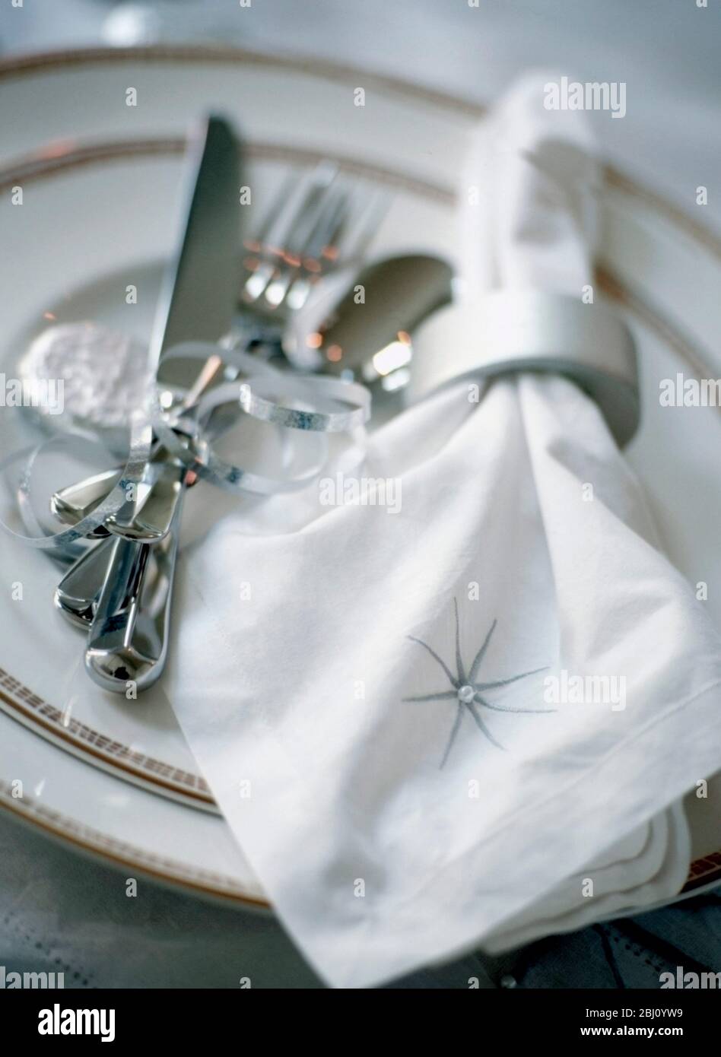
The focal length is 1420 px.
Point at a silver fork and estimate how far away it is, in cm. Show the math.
Pixel: (268, 306)
Endpoints: (61, 611), (341, 188)
Apparent size = sqrt((341 - 61)^2 + (611 - 188)^2) = 507 px
Actual size ≈ 15.9 cm
Distance from the camera = focal length * actual size / apparent size = 1420 * 15.9 / 507 = 44.5 cm
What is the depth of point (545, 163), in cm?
43.7
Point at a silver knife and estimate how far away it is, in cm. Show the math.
Pixel: (175, 324)
Endpoints: (119, 691), (225, 125)
Apparent size = sqrt((225 - 119)^2 + (691 - 125)^2) = 576 px
Actual size ≈ 15.9 cm
Distance from the camera = focal length * actual size / apparent size = 1420 * 15.9 / 576 = 39.2 cm
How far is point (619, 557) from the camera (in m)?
0.33
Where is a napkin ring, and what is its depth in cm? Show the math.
Pixel: (534, 349)
Endpoints: (417, 330), (636, 366)
Apparent size = sqrt((636 - 417)^2 + (366 - 330)^2) = 222 px
Actual size ≈ 5.8 cm
Distance from the camera = focal length * actual size / apparent size = 1420 * 5.8 / 222 = 37.1 cm
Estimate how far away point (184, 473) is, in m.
0.35
